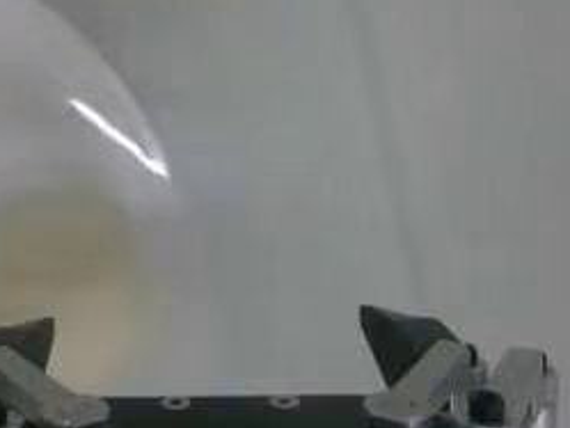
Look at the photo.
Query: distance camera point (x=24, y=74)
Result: The scene depth at point (x=24, y=74) is 330 millimeters.
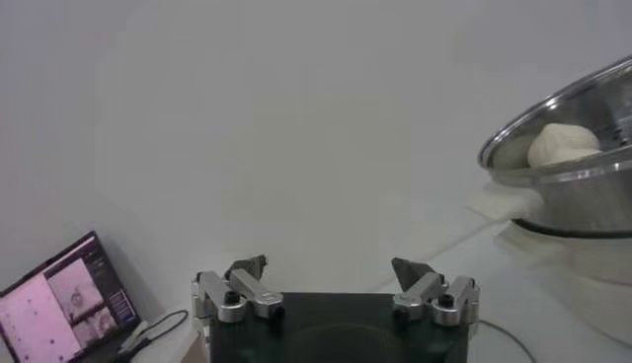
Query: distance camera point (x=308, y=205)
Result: The scene depth at point (x=308, y=205) is 697 millimeters.
